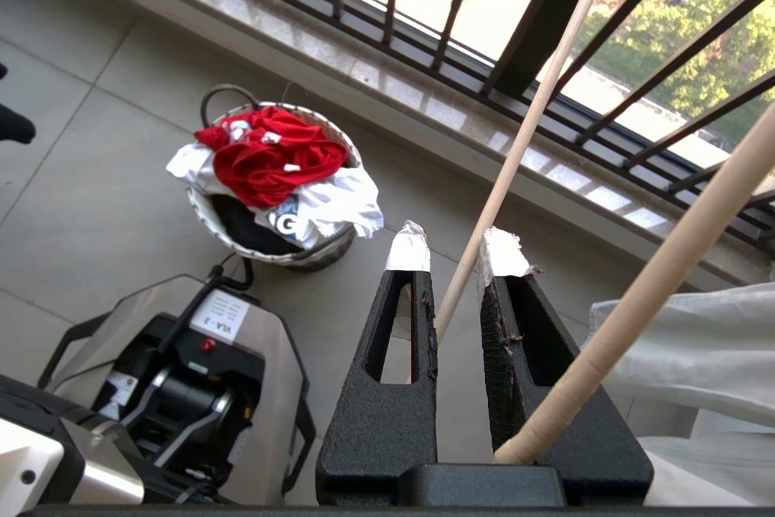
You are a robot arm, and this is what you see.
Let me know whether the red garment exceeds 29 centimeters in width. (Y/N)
N.
